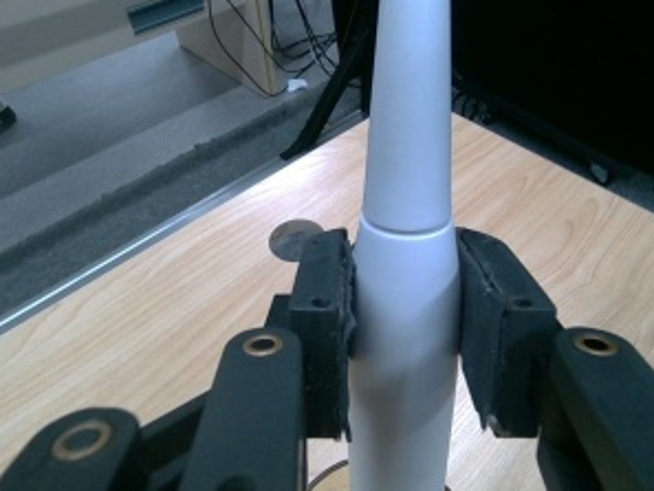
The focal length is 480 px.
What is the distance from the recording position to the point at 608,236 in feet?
1.314

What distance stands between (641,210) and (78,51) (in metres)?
1.286

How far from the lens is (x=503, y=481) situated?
28.1 cm

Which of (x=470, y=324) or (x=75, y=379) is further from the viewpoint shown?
(x=75, y=379)

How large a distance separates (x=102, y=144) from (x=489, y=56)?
122.8 centimetres

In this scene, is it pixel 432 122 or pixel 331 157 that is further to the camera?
pixel 331 157

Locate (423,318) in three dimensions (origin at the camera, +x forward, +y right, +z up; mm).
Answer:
(89, 18, -14)

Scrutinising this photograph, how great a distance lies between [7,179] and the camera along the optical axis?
1.461 m

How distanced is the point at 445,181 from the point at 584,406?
0.042 m

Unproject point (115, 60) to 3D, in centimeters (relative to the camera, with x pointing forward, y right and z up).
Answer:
(190.5, -82.5, 72.5)

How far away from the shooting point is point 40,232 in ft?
4.294

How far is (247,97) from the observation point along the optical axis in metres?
1.682

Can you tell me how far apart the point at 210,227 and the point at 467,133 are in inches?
11.28

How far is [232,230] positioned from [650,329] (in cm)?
34.5

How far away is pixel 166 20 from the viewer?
1.316m

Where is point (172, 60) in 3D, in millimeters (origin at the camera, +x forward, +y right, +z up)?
(1886, -597, 721)

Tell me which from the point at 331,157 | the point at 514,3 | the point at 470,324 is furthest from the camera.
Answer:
the point at 514,3

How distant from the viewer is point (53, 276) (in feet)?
4.014

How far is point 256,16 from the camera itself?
4.882 ft

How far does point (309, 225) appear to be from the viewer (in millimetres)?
430

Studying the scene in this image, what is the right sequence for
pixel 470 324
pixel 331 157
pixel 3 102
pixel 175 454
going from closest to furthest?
pixel 175 454 → pixel 470 324 → pixel 331 157 → pixel 3 102

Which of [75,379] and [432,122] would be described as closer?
[432,122]

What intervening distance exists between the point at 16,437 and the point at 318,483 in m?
0.235
